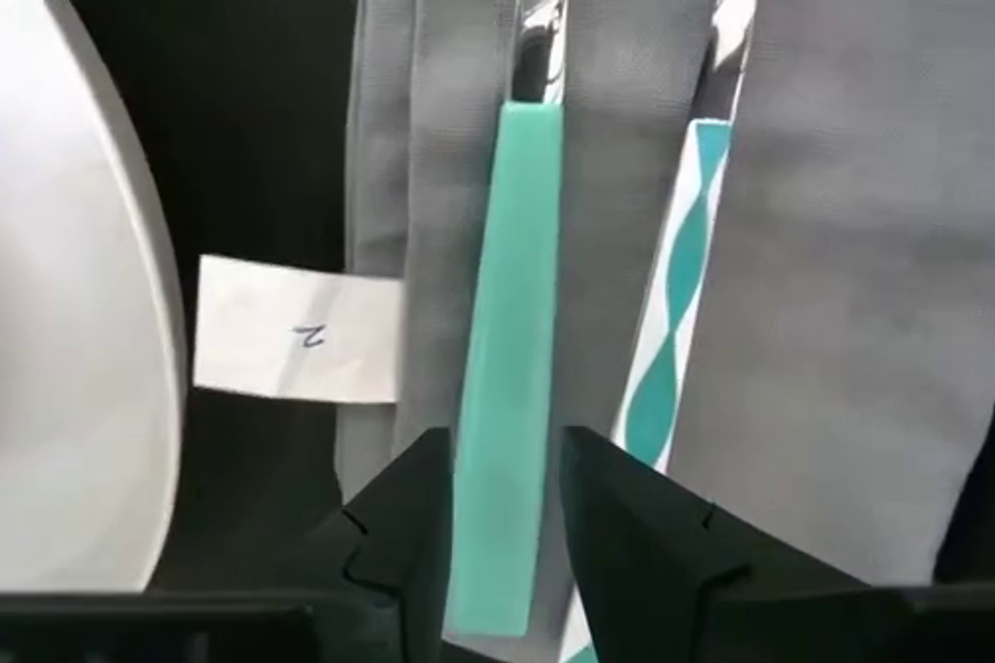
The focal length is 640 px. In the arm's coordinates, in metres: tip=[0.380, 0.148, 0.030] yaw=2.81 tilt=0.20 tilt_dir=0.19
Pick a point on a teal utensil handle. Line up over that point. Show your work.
Teal utensil handle: at (502, 336)
Going straight down, the gripper lands at: (525, 423)
Gap right in the picture ≈ -0.005 m
Gap up in the picture ≈ 0.015 m
Picture right, in the arm's axes = (cos(yaw), sin(yaw)) = (cos(2.81), sin(2.81)) = (-0.946, 0.326)
Picture up, in the arm's axes = (-sin(yaw), cos(yaw)) = (-0.326, -0.946)
Move = gap right · picture right + gap up · picture up = -0.005 · (-0.946, 0.326) + 0.015 · (-0.326, -0.946) = (0.000, -0.016) m
Goal = tip + move = (0.380, 0.148) + (0.000, -0.016) = (0.380, 0.132) m
Length of the move = √(0.000² + (-0.016)²) = 0.016 m
Lined up before moving (within 0.02 m)? 0.016 < 0.02, so yes
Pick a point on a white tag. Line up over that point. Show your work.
White tag: at (301, 332)
Going straight down, the gripper lands at: (525, 423)
Gap right in the picture ≈ -0.046 m
Gap up in the picture ≈ 0.011 m
Picture right, in the arm's axes = (cos(yaw), sin(yaw)) = (cos(2.81), sin(2.81)) = (-0.946, 0.326)
Picture up, in the arm's axes = (-sin(yaw), cos(yaw)) = (-0.326, -0.946)
Move = gap right · picture right + gap up · picture up = -0.046 · (-0.946, 0.326) + 0.011 · (-0.326, -0.946) = (0.040, -0.025) m
Goal = tip + move = (0.380, 0.148) + (0.040, -0.025) = (0.420, 0.123) m
Length of the move = √(0.040² + (-0.025)²) = 0.047 m
Lined up before moving (within 0.02 m)? 0.047 ≥ 0.02, so no
